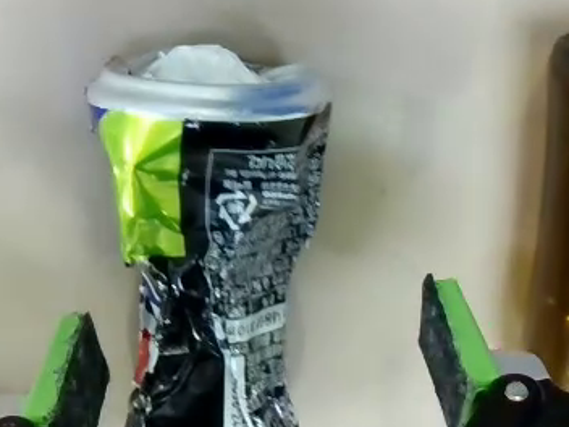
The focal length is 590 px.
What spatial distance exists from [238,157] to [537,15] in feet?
0.369

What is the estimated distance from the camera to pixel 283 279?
0.465 ft

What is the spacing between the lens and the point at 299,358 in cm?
19.9

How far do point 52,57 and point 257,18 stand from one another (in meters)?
0.059

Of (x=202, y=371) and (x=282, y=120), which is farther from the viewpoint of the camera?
(x=202, y=371)

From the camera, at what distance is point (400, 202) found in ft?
0.596

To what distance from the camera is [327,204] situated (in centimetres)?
17.9

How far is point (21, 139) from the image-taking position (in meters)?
0.158

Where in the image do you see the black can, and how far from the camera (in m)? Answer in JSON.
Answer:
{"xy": [215, 246], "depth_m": 0.126}

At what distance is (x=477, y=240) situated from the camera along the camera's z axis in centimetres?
19.1

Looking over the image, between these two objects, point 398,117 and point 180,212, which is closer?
point 180,212

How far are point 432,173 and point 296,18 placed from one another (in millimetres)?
64

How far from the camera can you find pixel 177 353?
140 mm

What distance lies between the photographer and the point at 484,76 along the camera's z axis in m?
0.170

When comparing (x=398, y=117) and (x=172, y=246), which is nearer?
(x=172, y=246)

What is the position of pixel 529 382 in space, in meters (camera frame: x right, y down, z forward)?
(0.046, 0.032, 0.102)

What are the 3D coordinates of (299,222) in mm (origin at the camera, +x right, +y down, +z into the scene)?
(4, 2, 134)

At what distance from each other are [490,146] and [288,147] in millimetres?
89
